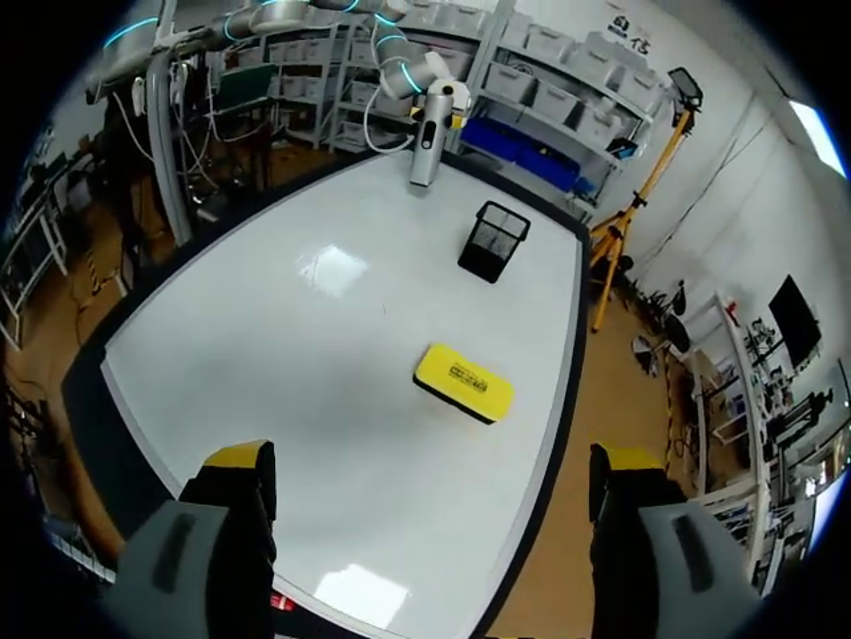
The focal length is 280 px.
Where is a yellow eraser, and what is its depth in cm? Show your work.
Pixel: (462, 382)
Edge pixels: (421, 359), (506, 409)
Apparent size = sqrt((506 - 421)**2 + (409 - 359)**2) = 99 px
Real size ~ 11.0 cm
Distance from the camera = focal length * real size / apparent size = 280 * 11.0 / 99 = 31.1 cm
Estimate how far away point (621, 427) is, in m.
1.281
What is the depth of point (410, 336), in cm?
34.7
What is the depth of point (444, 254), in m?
0.457
